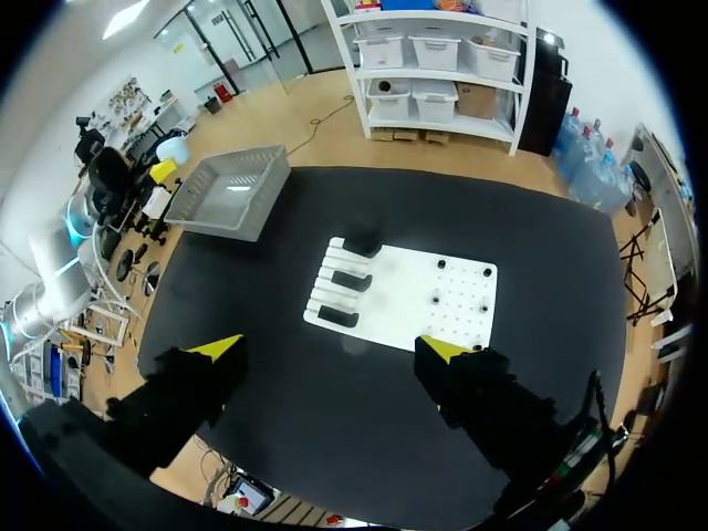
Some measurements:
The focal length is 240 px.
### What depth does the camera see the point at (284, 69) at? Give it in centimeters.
260.8 centimetres.

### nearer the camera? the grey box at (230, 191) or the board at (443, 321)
The board.

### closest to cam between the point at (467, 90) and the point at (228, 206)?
The point at (228, 206).

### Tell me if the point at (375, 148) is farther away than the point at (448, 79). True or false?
True.

